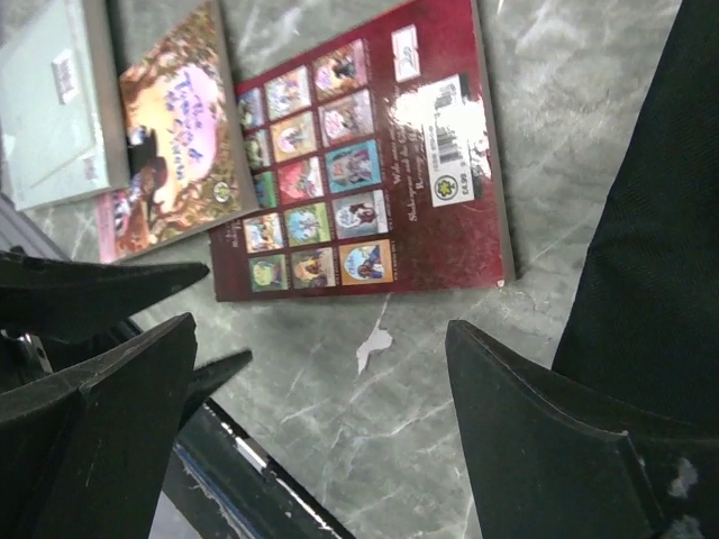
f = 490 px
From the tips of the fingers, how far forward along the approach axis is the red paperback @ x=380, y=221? 8.6 cm
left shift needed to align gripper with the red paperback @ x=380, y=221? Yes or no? no
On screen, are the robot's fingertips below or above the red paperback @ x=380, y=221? below
